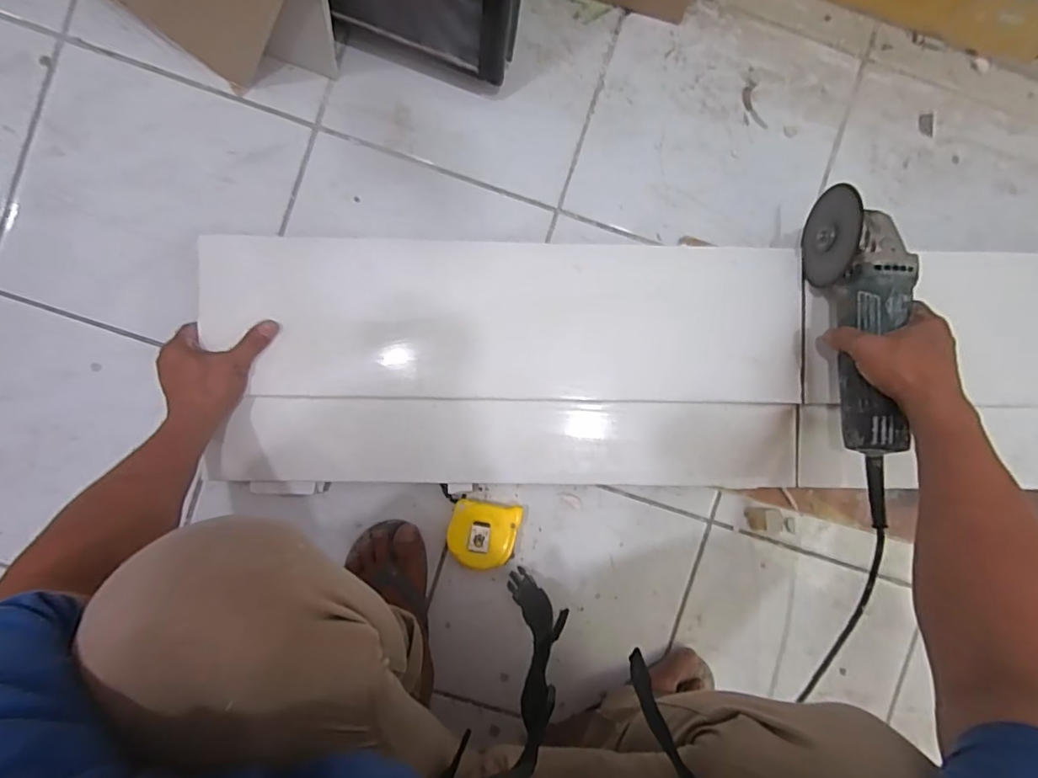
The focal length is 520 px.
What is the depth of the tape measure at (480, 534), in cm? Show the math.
Edges: (446, 533), (518, 533)
Real size ≈ 8.4 cm
Size in the image = 518 - 446 = 72 px
Depth = focal length × real size / size in the image = 520 × 8.4 / 72 = 60.7 cm
